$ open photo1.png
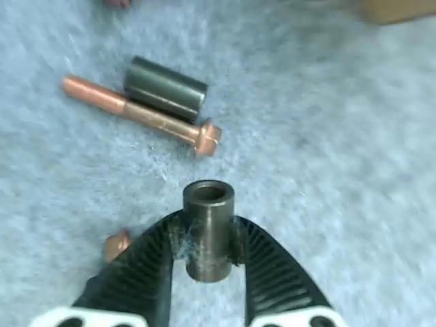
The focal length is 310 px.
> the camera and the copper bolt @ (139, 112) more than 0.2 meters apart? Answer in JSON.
{"answer": false}
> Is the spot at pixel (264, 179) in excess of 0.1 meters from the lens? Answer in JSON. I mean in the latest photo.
{"answer": true}
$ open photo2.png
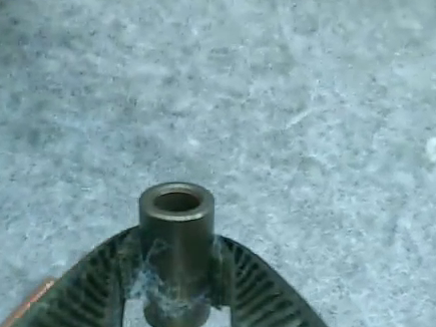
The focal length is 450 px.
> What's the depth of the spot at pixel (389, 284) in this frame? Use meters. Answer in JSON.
{"answer_m": 0.171}
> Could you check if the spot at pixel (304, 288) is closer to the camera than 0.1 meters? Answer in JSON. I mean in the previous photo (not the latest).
{"answer": true}
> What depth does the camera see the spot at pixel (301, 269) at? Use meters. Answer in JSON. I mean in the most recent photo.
{"answer_m": 0.171}
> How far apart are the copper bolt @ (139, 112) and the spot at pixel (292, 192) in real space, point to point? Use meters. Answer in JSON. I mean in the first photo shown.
{"answer_m": 0.087}
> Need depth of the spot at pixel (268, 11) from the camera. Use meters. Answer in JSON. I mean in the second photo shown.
{"answer_m": 0.178}
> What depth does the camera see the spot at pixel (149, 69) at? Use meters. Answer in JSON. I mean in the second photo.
{"answer_m": 0.175}
